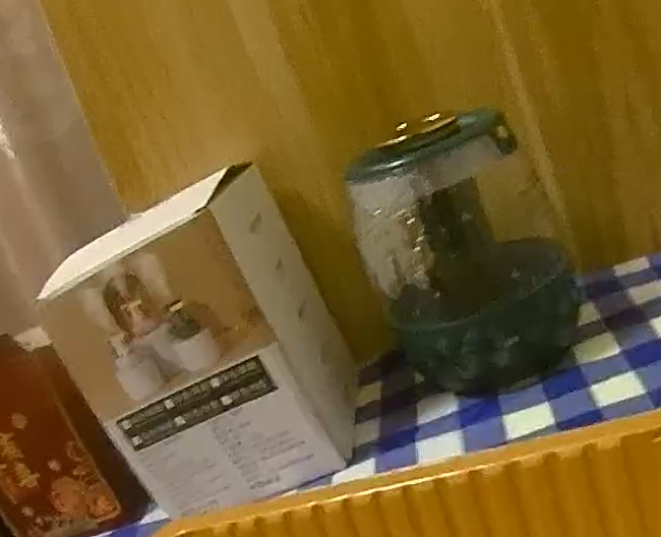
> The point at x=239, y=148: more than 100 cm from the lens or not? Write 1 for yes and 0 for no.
0
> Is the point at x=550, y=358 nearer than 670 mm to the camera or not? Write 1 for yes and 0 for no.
1
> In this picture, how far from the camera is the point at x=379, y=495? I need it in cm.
Around 30.3 cm.
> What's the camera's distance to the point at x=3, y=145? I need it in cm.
Looks like 143.1 cm.
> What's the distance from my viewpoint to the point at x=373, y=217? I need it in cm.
That's 44.7 cm.
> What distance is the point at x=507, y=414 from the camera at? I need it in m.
That's 0.433 m.
